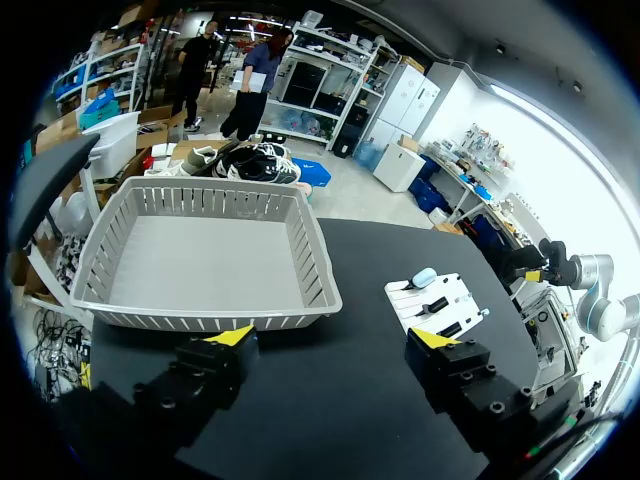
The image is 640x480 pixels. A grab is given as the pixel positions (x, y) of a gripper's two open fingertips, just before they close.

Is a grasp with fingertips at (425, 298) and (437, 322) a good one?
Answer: Yes

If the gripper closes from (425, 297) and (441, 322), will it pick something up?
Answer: Yes

